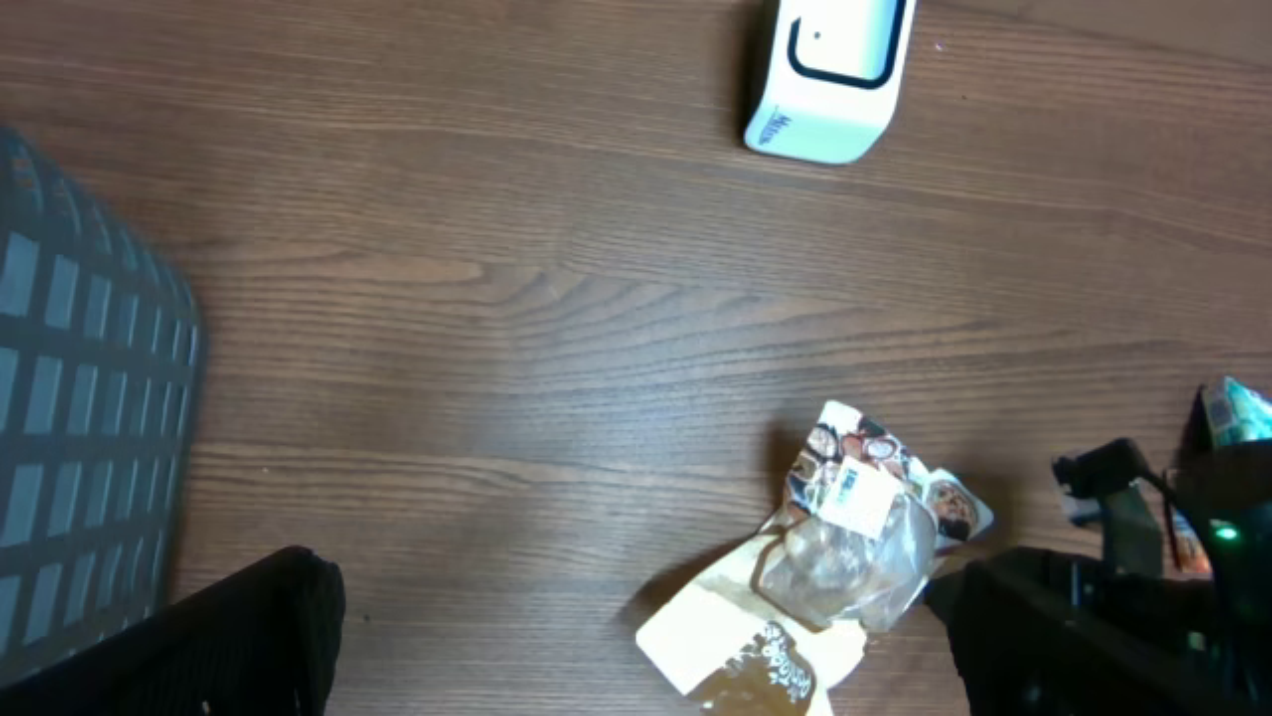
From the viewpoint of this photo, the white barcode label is 38.7 centimeters away.
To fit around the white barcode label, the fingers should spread 3.6 centimeters.
